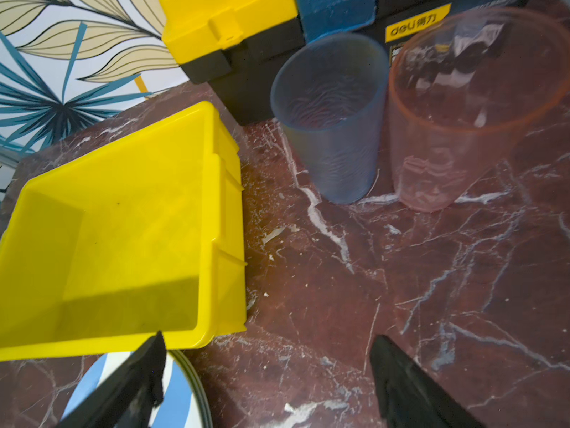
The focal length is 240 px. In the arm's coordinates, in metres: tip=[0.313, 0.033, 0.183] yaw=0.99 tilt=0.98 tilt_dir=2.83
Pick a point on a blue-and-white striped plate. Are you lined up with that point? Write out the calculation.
Blue-and-white striped plate: at (182, 411)
Where the gripper would land if lowered vertically: (327, 340)
Gap right in the picture ≈ -0.142 m
Gap up in the picture ≈ -0.056 m
Picture right, in the arm's axes = (cos(yaw), sin(yaw)) = (cos(0.99), sin(0.99)) = (0.549, 0.836)
Picture up, in the arm's axes = (-sin(yaw), cos(yaw)) = (-0.836, 0.549)
Move = gap right × picture right + gap up × picture up = -0.142 × (0.549, 0.836) + (-0.056) × (-0.836, 0.549) = (-0.031, -0.149) m
New position = tip + move = (0.313, 0.033) + (-0.031, -0.149) = (0.282, -0.116) m
Distance to move = √((-0.031)² + (-0.149)²) = 0.152 m
Lined up (within 0.02 m)? 0.152 ≥ 0.02, so no
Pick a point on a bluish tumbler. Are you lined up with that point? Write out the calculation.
Bluish tumbler: at (332, 149)
Where the gripper would land if lowered vertically: (327, 340)
Gap right in the picture ≈ 0.036 m
Gap up in the picture ≈ 0.120 m
Picture right, in the arm's axes = (cos(yaw), sin(yaw)) = (cos(0.99), sin(0.99)) = (0.549, 0.836)
Picture up, in the arm's axes = (-sin(yaw), cos(yaw)) = (-0.836, 0.549)
Move = gap right × picture right + gap up × picture up = 0.036 × (0.549, 0.836) + 0.120 × (-0.836, 0.549) = (-0.081, 0.096) m
New position = tip + move = (0.313, 0.033) + (-0.081, 0.096) = (0.232, 0.129) m
Distance to move = √((-0.081)² + 0.096²) = 0.126 m
Lined up (within 0.02 m)? 0.126 ≥ 0.02, so no
